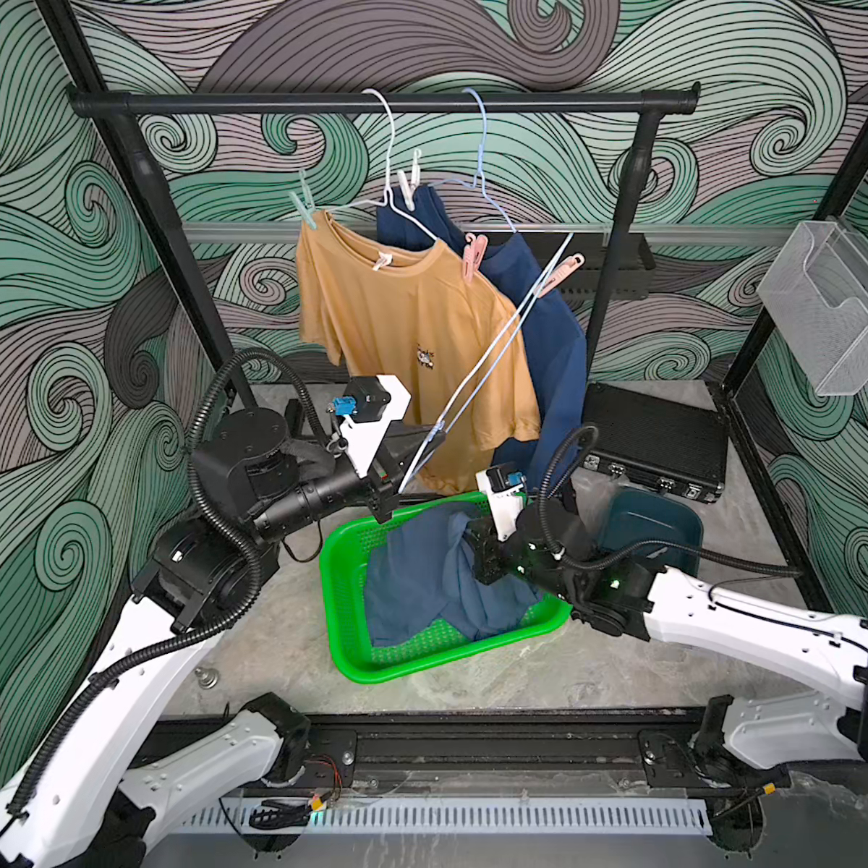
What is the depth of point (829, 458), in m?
0.963
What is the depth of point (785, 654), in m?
0.455
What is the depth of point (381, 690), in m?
0.808
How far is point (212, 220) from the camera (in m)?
0.970
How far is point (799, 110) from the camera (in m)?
0.823
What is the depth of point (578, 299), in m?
0.763
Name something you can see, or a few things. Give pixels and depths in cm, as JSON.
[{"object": "white wire hanger", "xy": [390, 200], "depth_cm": 62.9}, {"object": "black clothes rack", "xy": [126, 109], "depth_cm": 54.9}, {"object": "black base rail", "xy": [602, 748], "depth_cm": 76.4}, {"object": "white slotted cable duct", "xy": [634, 817], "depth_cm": 71.2}, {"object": "silver metal bolt", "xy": [208, 678], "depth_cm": 80.5}]
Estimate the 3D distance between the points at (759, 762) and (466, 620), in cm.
40.3
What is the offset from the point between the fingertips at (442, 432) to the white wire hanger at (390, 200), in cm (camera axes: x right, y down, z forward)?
-6.5, -27.7, 7.9
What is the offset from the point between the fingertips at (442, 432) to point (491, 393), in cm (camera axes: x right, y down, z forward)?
6.1, -5.1, 15.4
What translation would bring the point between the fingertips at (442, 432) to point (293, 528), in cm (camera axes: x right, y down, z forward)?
-13.0, 8.4, -8.1
